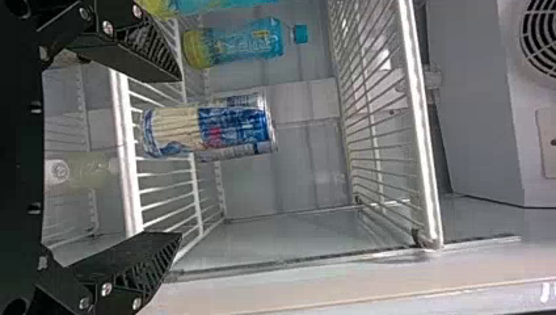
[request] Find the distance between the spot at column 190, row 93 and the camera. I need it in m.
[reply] 0.570 meters
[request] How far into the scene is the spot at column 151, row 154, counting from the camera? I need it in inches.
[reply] 11.9 inches
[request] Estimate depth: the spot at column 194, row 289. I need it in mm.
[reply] 280 millimeters
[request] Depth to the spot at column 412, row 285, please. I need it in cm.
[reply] 23.0 centimeters
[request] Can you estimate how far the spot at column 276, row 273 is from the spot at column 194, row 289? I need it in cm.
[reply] 8.2 centimeters
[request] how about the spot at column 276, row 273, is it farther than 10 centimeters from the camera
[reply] Yes
